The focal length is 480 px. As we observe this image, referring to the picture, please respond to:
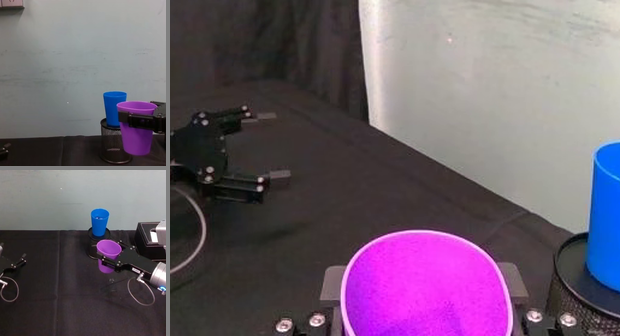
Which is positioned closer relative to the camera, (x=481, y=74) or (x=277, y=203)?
(x=277, y=203)

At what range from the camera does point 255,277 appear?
0.445 metres

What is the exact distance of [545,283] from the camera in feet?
1.462

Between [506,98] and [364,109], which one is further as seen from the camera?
[364,109]

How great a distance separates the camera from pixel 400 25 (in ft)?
3.412

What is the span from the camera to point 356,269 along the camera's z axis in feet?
0.519

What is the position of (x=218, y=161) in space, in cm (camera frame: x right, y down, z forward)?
(-15.2, -0.6, 40.7)

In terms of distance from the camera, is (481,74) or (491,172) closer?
(481,74)

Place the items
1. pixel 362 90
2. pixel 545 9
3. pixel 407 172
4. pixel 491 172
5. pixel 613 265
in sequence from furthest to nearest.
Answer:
pixel 362 90, pixel 491 172, pixel 545 9, pixel 407 172, pixel 613 265

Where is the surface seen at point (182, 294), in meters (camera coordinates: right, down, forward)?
(-0.188, 0.112, 0.425)

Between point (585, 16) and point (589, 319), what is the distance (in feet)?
1.826

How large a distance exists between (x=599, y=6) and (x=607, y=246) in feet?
1.715

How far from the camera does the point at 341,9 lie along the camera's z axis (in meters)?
1.007

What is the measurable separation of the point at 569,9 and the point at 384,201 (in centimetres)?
44.1

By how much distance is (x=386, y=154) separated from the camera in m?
0.662

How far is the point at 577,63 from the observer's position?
0.754 meters

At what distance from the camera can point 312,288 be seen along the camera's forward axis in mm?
437

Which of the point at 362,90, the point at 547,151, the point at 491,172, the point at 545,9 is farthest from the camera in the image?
the point at 362,90

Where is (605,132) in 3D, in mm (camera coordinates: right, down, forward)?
(336, -58, 761)

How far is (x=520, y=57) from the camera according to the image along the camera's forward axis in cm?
82.8

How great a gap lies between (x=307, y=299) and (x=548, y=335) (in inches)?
12.47

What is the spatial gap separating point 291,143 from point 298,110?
123mm

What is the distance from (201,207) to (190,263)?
0.097 metres
